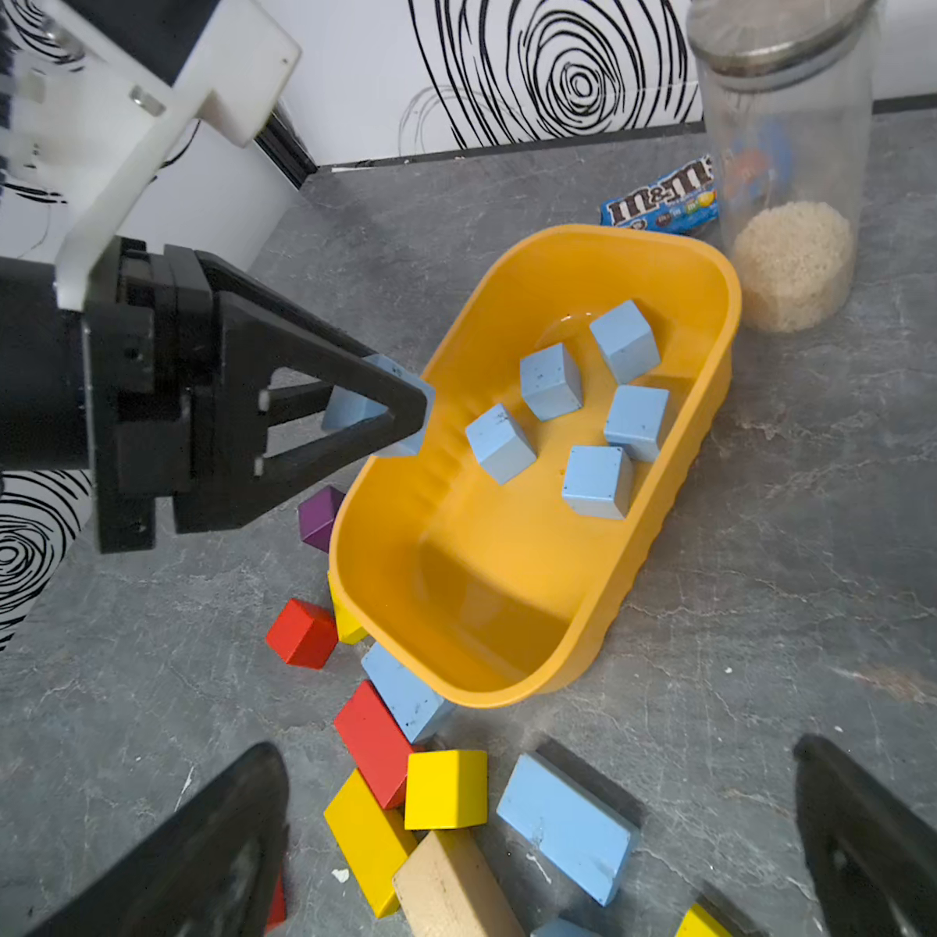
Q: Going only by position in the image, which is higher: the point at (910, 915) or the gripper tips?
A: In the image, the gripper tips appear higher than the point at (910, 915).
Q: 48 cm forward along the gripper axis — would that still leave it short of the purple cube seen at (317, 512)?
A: No.
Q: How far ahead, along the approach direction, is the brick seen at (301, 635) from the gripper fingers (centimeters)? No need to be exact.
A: That'd be 18 cm.
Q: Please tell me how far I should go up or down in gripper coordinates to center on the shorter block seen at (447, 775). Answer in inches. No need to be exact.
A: Move the gripper 6 in down.
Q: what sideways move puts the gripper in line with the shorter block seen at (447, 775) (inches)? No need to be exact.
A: That's 2 in to the left.
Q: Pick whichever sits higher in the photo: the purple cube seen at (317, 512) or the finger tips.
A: The purple cube seen at (317, 512) is higher in the photo.
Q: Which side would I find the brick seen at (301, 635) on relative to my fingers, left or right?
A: For the brick seen at (301, 635), it's left.
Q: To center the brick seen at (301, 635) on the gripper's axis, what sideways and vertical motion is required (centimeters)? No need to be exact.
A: The in-plane displacement from the gripper axis to the brick seen at (301, 635) amounts to 15 cm to the left and 14 cm down.
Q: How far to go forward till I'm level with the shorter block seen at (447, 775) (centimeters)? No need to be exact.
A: 10 cm.
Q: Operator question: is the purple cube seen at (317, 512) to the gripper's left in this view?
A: Yes.
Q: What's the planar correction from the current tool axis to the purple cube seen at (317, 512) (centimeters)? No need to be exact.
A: Shift 16 cm to the left and 10 cm down.
